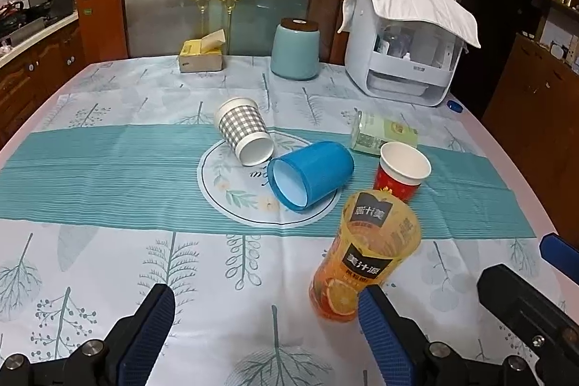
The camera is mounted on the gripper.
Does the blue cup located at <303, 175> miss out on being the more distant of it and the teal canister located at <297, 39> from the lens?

yes

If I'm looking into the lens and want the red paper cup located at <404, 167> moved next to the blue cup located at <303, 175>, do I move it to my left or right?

right

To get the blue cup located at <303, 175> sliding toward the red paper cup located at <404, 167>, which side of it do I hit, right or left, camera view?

left

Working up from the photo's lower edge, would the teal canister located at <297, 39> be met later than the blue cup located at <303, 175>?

yes

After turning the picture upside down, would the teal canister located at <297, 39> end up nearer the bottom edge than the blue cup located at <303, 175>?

yes

